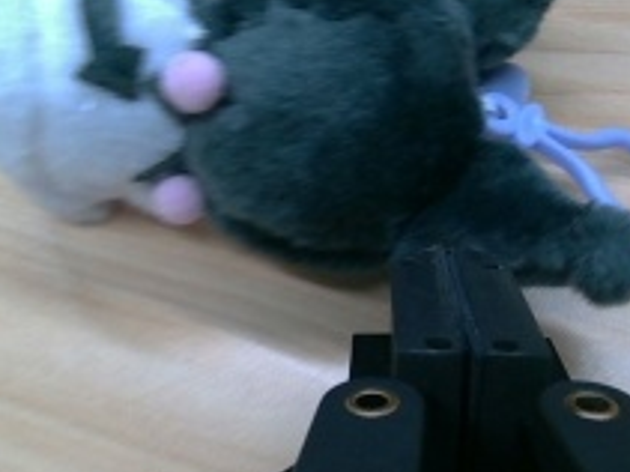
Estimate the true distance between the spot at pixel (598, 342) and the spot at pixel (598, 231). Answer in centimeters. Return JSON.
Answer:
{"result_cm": 3.0}
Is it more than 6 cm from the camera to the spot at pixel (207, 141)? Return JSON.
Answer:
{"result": true}
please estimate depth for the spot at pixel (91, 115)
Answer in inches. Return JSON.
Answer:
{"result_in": 4.9}
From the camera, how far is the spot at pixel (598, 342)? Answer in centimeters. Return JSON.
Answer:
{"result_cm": 12.3}
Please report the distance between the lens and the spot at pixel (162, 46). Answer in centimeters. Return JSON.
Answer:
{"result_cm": 12.1}
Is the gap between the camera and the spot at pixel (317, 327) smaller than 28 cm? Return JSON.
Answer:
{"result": true}
